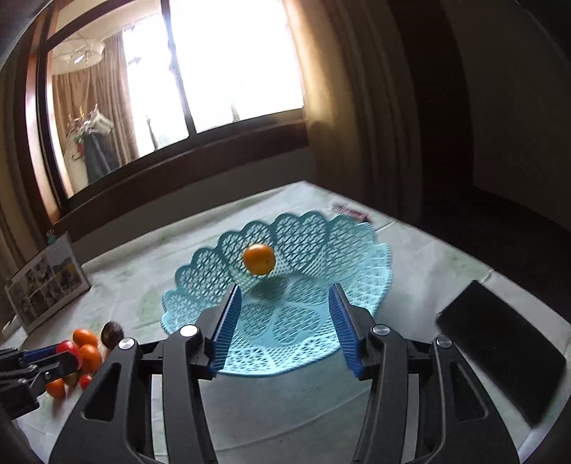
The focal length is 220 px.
Is the point at [422, 170] nearer the camera than the point at [295, 296] is?

No.

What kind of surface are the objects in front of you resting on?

A white tabletop

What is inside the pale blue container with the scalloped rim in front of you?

A small round orange object is inside the pale blue container.

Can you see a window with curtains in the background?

Yes, there is a bright window with curtains in the background.

Could you work out the distance between the pale blue plastic basket at [356, 278] and the point at [438, 167]? Use a full sentence.

The direct distance between the pale blue plastic basket at [356, 278] and the point at [438, 167] works out to 156.6 cm.

